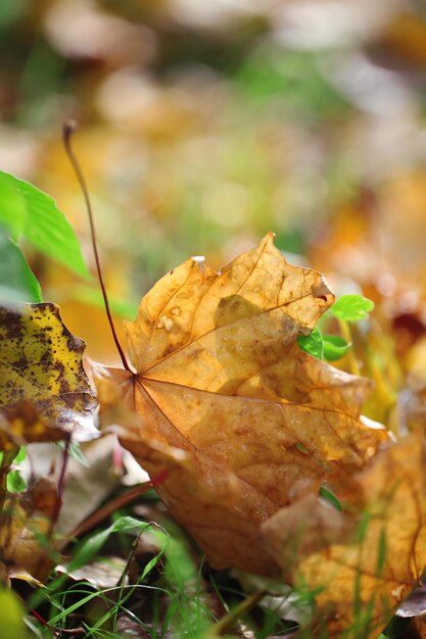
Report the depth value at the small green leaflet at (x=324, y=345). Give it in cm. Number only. 37.5
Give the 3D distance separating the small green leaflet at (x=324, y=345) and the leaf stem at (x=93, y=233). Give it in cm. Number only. 8.3
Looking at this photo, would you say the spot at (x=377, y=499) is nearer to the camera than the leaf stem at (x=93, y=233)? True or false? true
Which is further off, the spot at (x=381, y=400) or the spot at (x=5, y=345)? spot at (x=381, y=400)
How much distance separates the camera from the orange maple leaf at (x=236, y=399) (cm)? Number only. 34.4
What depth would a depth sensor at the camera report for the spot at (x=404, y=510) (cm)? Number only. 30.2
